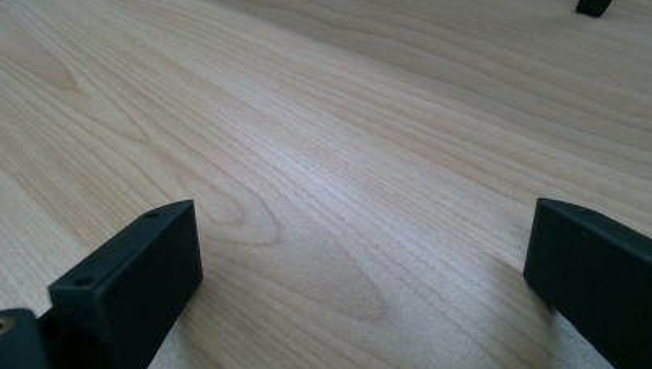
Estimate the distance from the camera to the spot at (171, 67). Use millimeters. Reply in plain English.

Looks like 229 millimetres.

Could you estimate how much farther the spot at (174, 59) is from the camera than the spot at (202, 334)? Use millimeters. Reply in plain English.

About 109 millimetres.

Quick one: depth of the spot at (483, 51)? Use millimeters. Reply in plain English.

Its depth is about 245 millimetres.

Tell me how far into the scene the spot at (382, 83) sits, measured from the camera. Use millimeters. Reply in plain English.

That's 220 millimetres.

Say the depth of the spot at (508, 65). Use millimeters. Reply in plain English.

It's about 234 millimetres away.

Guess how far the spot at (301, 49) is from the lens. Use millimeters. Reply in plain English.

Close to 243 millimetres.

